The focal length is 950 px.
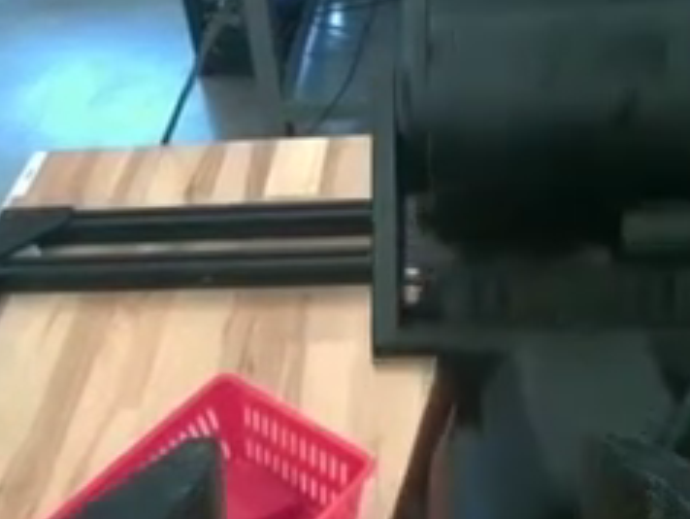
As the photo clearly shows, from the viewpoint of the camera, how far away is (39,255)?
28.00 inches

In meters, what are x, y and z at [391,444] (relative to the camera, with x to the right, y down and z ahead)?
(0.027, 0.109, 0.550)

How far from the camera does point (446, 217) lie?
0.191 meters

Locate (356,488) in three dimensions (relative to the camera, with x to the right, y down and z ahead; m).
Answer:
(0.006, 0.115, 0.471)

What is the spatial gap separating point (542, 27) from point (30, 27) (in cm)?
332.2

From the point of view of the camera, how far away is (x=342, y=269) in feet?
2.169

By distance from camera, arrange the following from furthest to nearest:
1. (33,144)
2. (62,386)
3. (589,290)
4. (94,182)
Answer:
(33,144) > (94,182) > (62,386) > (589,290)

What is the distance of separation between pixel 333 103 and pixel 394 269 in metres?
2.210

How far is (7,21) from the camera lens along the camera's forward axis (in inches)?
129.57

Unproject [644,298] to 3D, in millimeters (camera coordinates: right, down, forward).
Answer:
(56, 8, 179)

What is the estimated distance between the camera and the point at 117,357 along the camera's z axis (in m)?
0.634

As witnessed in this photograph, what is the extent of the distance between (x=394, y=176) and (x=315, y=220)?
0.508m

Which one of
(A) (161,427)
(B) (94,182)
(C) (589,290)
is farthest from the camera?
(B) (94,182)

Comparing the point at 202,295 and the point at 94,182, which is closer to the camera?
the point at 202,295

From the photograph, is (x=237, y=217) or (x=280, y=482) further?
(x=237, y=217)

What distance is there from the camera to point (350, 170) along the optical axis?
0.763 meters

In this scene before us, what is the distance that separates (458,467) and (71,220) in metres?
0.618

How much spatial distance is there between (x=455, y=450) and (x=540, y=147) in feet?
0.197

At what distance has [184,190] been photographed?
769 millimetres

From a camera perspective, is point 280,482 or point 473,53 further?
point 280,482

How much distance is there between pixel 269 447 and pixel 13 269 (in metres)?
0.288

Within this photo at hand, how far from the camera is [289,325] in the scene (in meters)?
0.641

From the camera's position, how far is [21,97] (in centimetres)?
285.0
